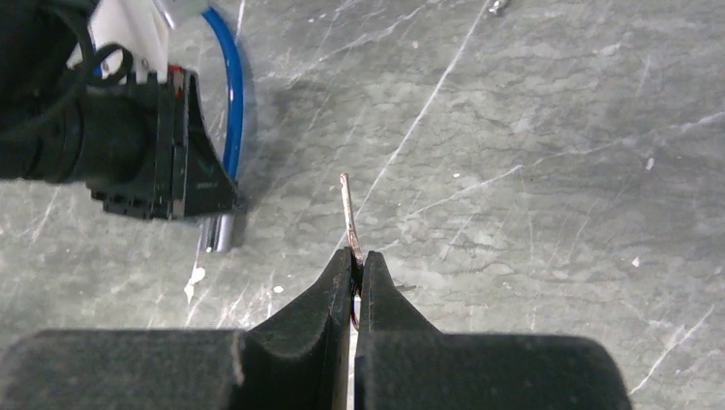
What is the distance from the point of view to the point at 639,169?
277mm

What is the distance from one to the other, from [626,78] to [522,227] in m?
0.125

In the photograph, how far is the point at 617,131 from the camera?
28.2cm

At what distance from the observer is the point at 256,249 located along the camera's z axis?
0.359m

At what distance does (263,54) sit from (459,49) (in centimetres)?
16.7

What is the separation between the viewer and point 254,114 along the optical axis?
14.43 inches

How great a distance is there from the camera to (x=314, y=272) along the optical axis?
34.3 centimetres

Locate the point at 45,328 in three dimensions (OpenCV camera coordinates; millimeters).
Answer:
(-318, 124, 426)

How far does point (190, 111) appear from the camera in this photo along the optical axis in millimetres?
281

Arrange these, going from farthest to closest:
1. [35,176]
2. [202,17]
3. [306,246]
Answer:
[202,17]
[306,246]
[35,176]

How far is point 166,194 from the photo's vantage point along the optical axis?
26.1 cm

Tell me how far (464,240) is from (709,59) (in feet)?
0.661

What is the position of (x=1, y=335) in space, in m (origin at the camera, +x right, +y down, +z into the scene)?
(-0.375, 0.135, 0.444)

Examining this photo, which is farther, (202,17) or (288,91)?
(202,17)

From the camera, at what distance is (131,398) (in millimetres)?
30

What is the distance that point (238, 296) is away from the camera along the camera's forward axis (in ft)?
1.189

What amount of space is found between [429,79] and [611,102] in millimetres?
129

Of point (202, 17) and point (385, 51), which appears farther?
point (202, 17)

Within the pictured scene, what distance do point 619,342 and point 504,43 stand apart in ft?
0.742

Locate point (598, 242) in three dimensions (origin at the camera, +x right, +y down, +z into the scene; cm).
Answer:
(16.3, 2.6, 28.2)

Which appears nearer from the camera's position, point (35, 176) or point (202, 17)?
point (35, 176)

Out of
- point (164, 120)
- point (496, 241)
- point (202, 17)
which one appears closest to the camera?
point (164, 120)

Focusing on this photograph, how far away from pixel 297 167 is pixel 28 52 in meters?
0.200
